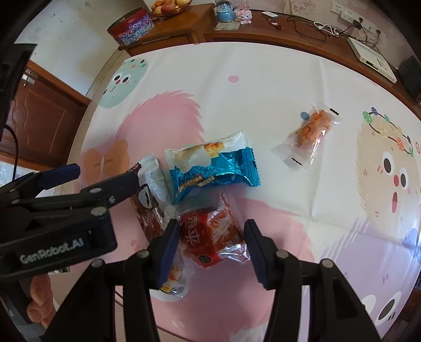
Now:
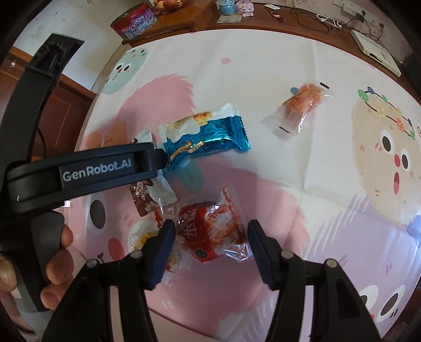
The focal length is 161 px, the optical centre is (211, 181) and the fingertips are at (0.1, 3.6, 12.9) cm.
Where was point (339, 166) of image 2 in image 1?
[344, 193]
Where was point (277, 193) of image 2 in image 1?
[286, 221]
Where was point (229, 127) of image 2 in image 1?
[241, 161]
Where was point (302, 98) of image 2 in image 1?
[315, 127]
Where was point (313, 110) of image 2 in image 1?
[323, 138]
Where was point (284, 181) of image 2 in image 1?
[293, 209]
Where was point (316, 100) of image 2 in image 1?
[327, 129]
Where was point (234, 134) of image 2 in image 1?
[246, 169]
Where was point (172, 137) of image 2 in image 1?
[181, 167]
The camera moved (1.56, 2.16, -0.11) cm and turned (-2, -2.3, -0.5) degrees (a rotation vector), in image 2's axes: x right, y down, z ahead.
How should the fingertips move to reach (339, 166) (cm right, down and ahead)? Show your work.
Same point in image 1: (344, 193)
Lens distortion: too large to triangulate
Depth ~ 11.1 cm
Right of the camera ~ 11.5 cm
Down from the camera ~ -1.4 cm
From the fingertips = (right, down, depth) - fingertips = (11.5, -1.4, 11.1) - (0.1, 3.6, 12.9) = (11.4, -5.0, -1.8) cm
Between the fingers? no
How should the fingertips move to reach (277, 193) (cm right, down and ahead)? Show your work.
Same point in image 1: (286, 221)
Lens distortion: too large to triangulate
Depth ~ 12.5 cm
Right of the camera ~ 5.4 cm
Down from the camera ~ 1.0 cm
From the fingertips = (right, down, depth) - fingertips = (5.4, 1.0, 12.5) - (0.1, 3.6, 12.9) = (5.3, -2.6, -0.4) cm
Between the fingers? no
